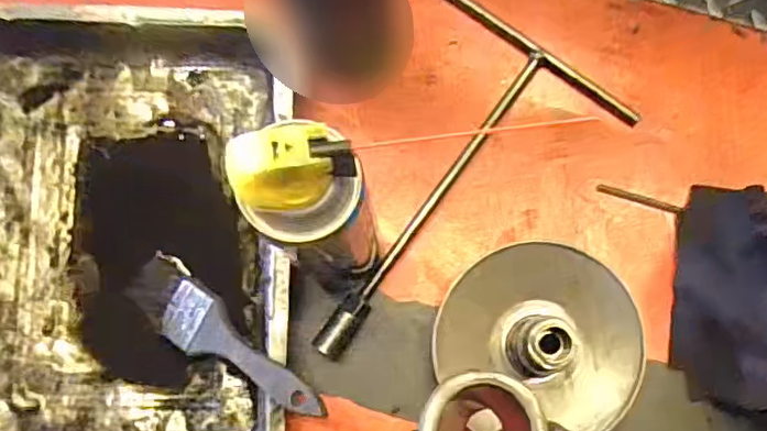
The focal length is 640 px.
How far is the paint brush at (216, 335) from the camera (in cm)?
46.6
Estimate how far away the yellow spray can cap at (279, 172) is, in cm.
28.9
